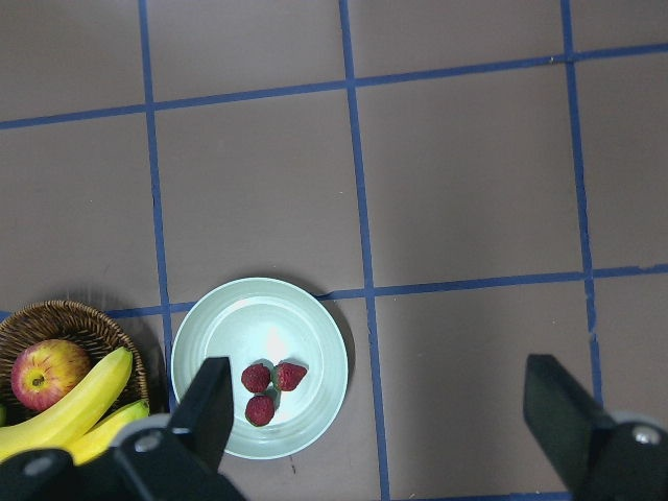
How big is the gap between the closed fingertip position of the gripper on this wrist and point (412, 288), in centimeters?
39.4

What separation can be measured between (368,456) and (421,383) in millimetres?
102

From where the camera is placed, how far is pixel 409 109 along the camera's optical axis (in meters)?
0.548

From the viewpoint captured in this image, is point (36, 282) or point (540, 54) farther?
point (36, 282)

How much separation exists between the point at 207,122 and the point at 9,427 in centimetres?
38.4

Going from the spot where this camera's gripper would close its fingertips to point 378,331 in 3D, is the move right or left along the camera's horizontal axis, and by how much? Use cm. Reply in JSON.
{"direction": "right", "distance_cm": 2.9}

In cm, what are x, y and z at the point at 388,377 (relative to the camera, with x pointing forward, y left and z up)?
(54.8, -5.2, -14.4)

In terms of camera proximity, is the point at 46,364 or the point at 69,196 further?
the point at 69,196

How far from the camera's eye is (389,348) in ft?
1.799

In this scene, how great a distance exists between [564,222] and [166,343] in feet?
1.542

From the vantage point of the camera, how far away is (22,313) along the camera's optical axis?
0.542 metres

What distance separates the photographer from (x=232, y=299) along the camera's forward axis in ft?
1.799

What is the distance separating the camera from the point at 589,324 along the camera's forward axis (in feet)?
1.745

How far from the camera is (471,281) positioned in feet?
1.779

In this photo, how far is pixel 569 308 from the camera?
53.4 centimetres

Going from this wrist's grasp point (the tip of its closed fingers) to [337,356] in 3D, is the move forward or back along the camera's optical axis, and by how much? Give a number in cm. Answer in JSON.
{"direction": "forward", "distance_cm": 37.8}

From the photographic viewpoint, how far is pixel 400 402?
54.7cm

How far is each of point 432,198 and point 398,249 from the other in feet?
0.226

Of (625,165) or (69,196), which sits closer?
(625,165)

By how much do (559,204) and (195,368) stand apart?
1.463ft

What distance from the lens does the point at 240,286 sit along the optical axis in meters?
0.544

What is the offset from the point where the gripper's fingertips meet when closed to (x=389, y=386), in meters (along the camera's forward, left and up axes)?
(0.389, -0.042, -0.116)

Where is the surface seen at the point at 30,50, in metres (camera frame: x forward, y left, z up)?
(0.583, 0.374, 0.238)

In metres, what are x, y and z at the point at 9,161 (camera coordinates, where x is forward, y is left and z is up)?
(0.584, 0.400, 0.105)

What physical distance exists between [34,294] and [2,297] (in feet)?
0.136
